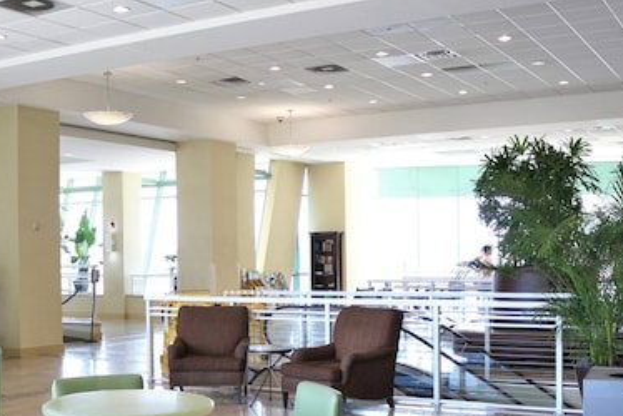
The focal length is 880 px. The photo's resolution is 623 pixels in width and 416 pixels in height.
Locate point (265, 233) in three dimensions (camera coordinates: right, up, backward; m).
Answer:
(-1.11, -0.63, -21.14)

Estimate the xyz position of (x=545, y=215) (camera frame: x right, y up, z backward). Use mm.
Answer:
(1955, -66, -7433)

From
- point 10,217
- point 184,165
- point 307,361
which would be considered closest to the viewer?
point 307,361

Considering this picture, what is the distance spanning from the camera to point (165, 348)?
33.2 ft

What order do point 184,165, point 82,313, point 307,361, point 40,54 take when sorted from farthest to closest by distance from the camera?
1. point 82,313
2. point 184,165
3. point 40,54
4. point 307,361

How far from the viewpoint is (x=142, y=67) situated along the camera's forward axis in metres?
12.1

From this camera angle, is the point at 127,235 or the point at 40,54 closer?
the point at 40,54

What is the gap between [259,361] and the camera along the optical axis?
34.0 ft

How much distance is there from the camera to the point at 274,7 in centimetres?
819

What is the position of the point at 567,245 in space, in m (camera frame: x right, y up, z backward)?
(1.96, -0.29, -6.81)

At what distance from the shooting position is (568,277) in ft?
22.7

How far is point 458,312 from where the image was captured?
9.04 meters

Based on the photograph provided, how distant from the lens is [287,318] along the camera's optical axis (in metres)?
9.28

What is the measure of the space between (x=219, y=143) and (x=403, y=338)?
679 cm

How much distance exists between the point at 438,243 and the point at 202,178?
414 inches

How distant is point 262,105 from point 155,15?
7260mm

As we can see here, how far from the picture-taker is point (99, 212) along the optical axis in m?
24.6

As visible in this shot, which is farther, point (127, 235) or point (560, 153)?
point (127, 235)

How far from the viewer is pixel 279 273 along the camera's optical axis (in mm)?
19377

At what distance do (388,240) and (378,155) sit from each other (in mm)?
4841

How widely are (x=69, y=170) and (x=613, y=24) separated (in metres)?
14.2

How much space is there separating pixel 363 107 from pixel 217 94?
3.16 m

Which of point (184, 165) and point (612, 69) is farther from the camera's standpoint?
point (184, 165)
